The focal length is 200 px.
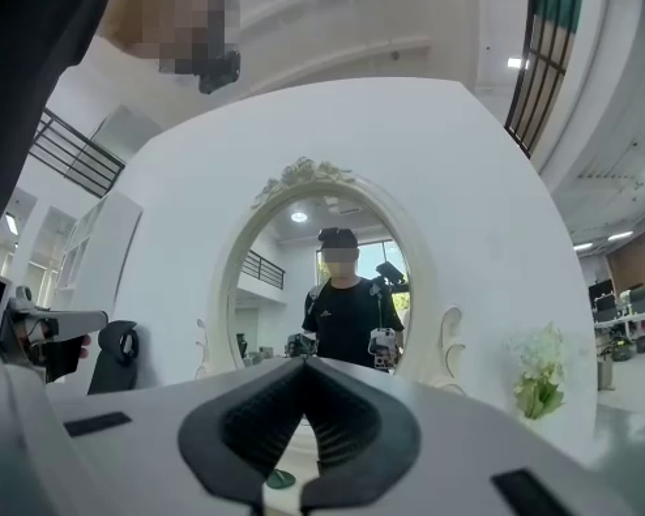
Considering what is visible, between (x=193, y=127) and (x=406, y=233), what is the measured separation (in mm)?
1899

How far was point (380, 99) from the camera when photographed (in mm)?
634

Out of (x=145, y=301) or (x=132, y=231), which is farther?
(x=132, y=231)

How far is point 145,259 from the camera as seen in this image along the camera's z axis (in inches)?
30.24

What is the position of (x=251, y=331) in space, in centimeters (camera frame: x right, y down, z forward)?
(-18.7, 19.3, 48.2)

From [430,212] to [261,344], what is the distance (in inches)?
20.04

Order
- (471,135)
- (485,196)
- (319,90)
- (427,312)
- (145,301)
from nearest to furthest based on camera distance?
(427,312) → (485,196) → (471,135) → (145,301) → (319,90)

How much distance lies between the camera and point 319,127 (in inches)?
25.98

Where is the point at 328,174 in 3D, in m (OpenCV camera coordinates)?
(0.017, -0.220, 0.499)

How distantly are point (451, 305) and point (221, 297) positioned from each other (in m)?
0.533

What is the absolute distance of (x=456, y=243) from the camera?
14.33 inches

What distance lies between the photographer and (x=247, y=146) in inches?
30.66

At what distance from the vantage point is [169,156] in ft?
4.138

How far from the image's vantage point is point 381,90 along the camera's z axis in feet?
2.175

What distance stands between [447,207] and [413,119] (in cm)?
36.5

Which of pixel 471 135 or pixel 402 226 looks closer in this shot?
pixel 402 226

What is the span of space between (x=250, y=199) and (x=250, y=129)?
51.8 centimetres

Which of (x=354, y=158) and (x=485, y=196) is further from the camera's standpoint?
(x=354, y=158)

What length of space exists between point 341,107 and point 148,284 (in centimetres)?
110.2

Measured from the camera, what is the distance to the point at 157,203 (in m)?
0.961

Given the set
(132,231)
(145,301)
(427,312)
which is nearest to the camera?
(427,312)

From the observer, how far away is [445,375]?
0.274 metres

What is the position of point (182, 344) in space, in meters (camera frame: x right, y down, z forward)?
(-0.436, 0.269, 0.501)
